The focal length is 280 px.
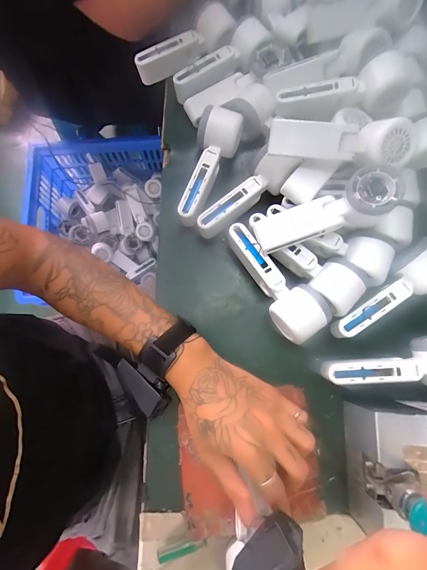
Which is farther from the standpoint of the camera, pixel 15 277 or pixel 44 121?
pixel 44 121

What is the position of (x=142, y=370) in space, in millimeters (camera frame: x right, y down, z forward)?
(-77, 93, 310)

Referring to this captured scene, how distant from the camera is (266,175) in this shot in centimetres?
37.9

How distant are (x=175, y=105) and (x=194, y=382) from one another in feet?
1.332

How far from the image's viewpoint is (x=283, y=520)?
225 millimetres

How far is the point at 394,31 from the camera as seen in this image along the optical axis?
0.393 m

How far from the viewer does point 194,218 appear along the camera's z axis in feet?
1.234

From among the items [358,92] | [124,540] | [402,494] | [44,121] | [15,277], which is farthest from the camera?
[44,121]

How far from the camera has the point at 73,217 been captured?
33.88 inches

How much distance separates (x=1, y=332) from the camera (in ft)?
1.123

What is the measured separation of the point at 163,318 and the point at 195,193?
0.561ft

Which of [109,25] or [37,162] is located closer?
[109,25]

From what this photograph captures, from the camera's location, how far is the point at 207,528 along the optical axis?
287mm

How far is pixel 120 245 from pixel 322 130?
651mm

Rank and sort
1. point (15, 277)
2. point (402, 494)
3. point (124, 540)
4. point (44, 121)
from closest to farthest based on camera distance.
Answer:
point (402, 494), point (15, 277), point (124, 540), point (44, 121)

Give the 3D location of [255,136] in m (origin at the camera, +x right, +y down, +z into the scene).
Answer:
(0.060, -0.212, 0.406)

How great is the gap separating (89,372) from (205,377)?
0.231 m

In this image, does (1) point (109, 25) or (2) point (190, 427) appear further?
(1) point (109, 25)

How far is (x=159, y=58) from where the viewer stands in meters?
0.408

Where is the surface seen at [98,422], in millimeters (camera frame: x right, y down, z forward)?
(-173, 207, 429)

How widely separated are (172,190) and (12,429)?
0.320 m

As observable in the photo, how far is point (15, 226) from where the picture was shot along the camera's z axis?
0.964 ft

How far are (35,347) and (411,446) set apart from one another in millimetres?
436
